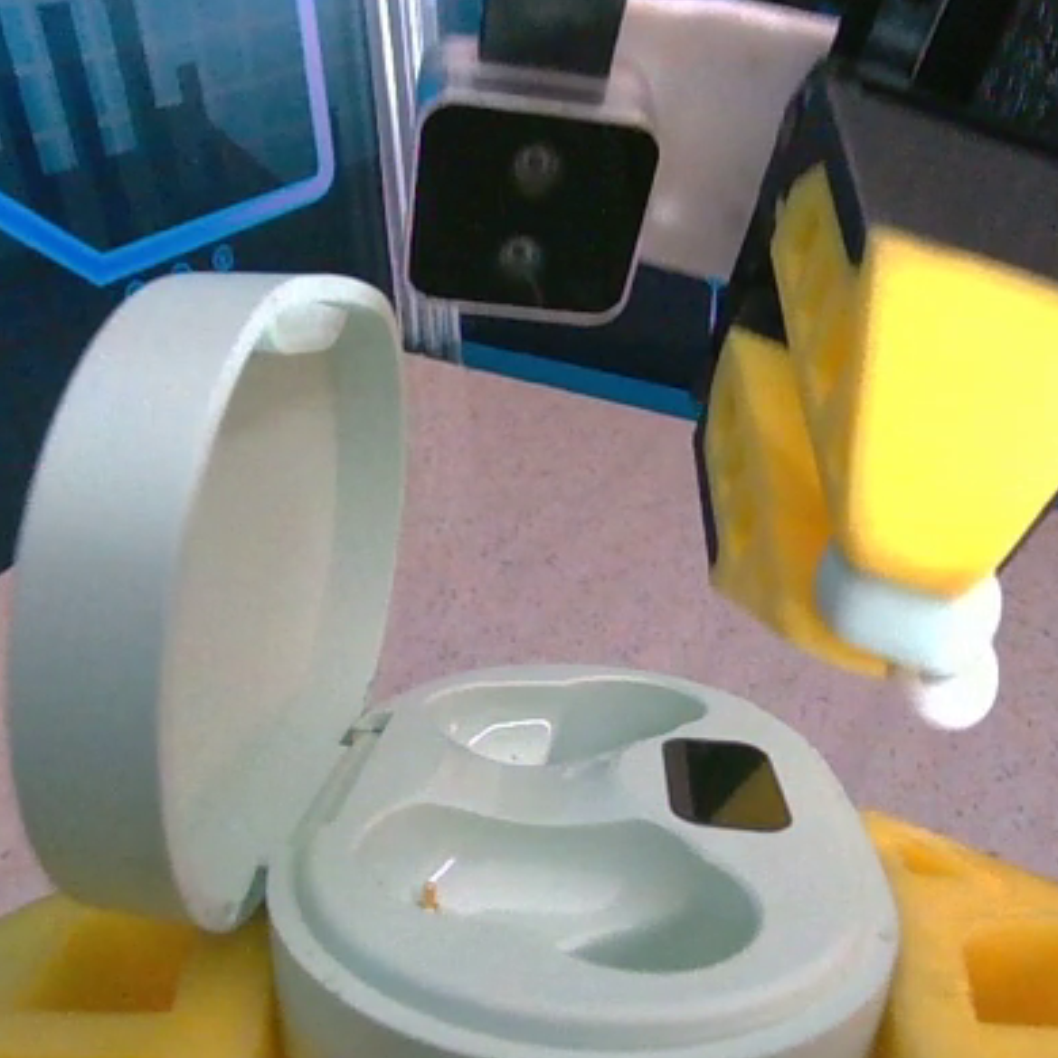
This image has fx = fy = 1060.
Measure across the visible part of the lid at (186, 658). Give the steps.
True span: about 3.5 cm
Edge pixels: (139, 912), (259, 275)
Apparent span = sqrt((259 - 139)^2 + (912 - 275)^2) = 648 px
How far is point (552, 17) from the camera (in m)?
0.171
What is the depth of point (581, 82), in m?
0.177
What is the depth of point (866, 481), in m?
0.115
